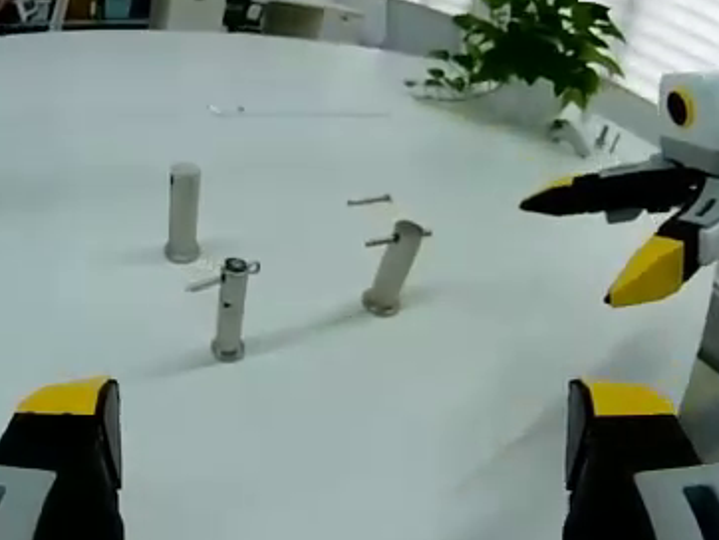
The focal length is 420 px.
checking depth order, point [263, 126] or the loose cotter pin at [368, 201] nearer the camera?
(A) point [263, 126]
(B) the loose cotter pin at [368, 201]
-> (B)
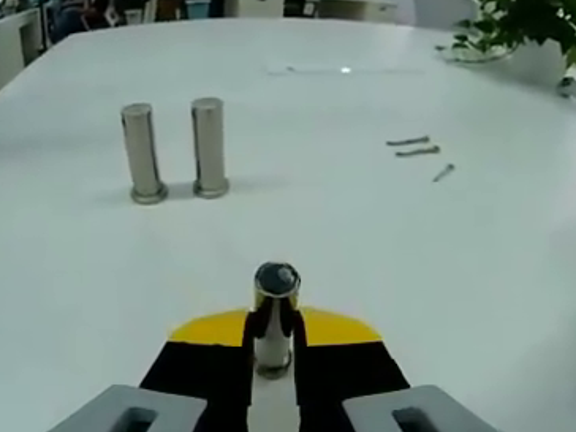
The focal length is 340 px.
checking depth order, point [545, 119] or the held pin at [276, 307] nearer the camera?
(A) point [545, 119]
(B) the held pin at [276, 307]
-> (B)
